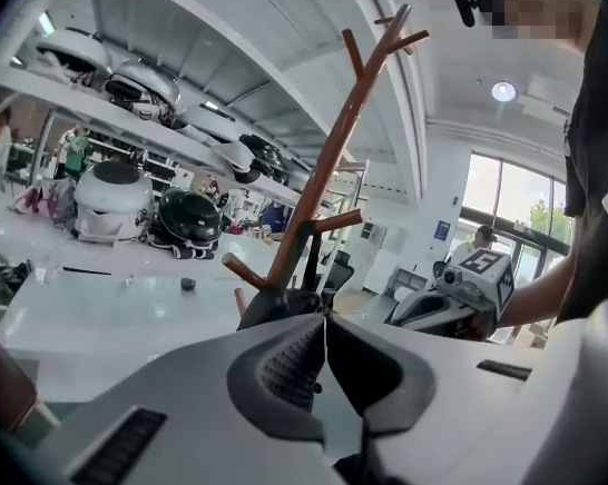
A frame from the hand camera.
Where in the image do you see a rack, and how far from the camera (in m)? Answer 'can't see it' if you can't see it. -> (342, 127), 0.23 m
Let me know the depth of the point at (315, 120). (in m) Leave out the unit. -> 0.79
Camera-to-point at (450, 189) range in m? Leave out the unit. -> 3.44
